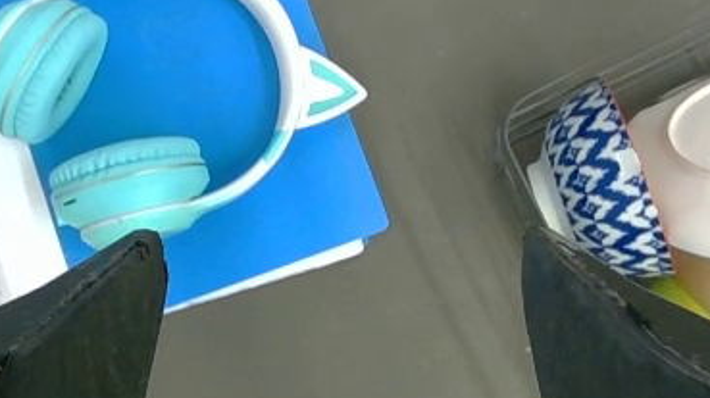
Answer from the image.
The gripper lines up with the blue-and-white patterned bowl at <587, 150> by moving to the right.
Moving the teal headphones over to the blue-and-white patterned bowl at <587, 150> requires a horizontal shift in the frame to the right.
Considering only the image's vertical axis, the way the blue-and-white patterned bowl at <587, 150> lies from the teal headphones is down.
